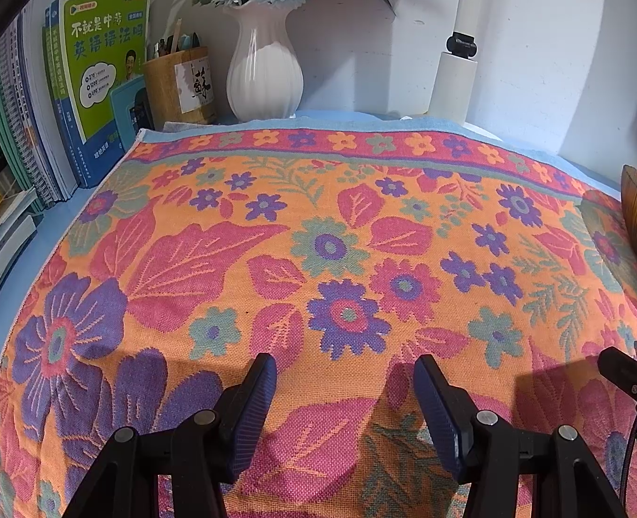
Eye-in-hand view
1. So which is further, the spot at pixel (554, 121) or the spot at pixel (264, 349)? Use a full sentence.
For the spot at pixel (554, 121) versus the spot at pixel (264, 349), the deeper object is the spot at pixel (554, 121).
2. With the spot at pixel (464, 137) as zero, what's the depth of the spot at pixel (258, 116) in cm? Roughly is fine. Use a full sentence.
Seen from the camera, the spot at pixel (258, 116) lies further off than the spot at pixel (464, 137) by about 6 cm.
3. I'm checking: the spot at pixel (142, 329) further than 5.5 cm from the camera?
yes
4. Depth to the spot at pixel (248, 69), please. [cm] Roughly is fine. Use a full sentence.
The camera sees the spot at pixel (248, 69) at a depth of 26 cm.
